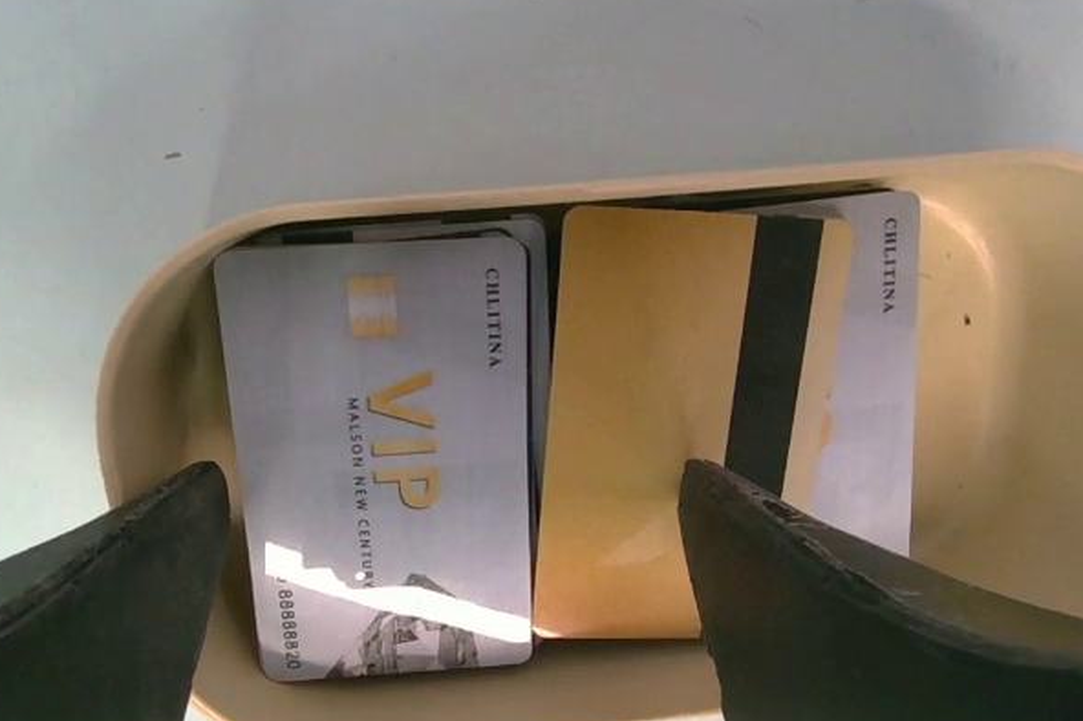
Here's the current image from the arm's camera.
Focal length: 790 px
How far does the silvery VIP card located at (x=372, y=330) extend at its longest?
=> 3.3 inches.
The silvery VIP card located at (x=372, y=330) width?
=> 2.1 inches.
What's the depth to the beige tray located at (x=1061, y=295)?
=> 6.2 inches.
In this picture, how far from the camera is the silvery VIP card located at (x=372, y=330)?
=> 5.6 inches.
